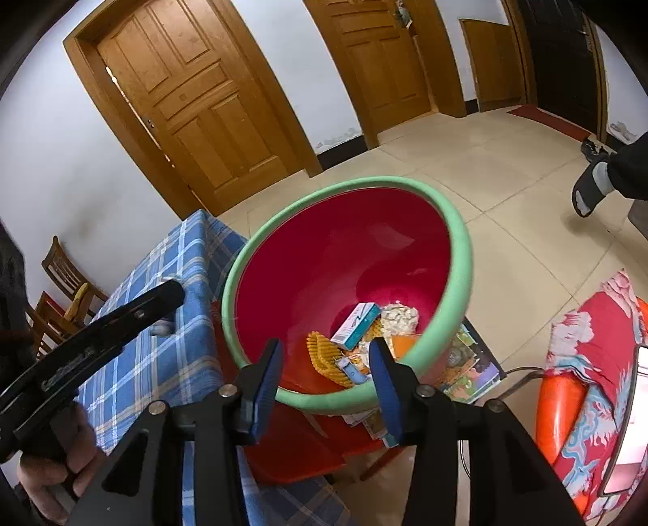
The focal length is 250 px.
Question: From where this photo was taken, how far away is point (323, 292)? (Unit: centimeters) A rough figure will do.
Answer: approx. 39 cm

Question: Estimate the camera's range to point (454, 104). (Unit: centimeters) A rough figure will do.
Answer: approx. 144 cm

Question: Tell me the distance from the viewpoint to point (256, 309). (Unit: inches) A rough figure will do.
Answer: approx. 11 in

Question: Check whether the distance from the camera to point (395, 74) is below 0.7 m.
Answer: no

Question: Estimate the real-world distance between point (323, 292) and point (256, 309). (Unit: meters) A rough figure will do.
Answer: approx. 0.13 m

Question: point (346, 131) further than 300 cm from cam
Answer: no

